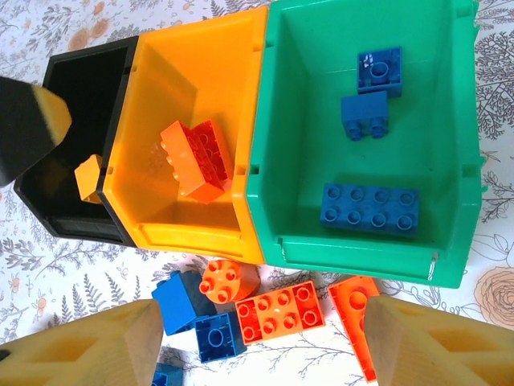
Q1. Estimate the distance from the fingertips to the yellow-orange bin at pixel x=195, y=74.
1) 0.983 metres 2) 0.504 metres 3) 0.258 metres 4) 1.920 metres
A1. 3

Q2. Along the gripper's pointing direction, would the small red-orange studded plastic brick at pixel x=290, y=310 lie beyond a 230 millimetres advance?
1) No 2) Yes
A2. 1

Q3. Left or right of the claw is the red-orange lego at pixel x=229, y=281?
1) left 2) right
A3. 1

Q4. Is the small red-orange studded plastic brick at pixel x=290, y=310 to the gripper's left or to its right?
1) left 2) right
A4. 2

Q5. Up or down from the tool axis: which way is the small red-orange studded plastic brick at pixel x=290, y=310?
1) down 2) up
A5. 1

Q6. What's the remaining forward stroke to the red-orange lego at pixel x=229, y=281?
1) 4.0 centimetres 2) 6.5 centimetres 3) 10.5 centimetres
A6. 3

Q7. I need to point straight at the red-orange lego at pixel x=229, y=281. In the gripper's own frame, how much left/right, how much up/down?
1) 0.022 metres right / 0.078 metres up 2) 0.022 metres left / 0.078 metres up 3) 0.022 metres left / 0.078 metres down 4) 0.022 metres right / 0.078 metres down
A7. 3

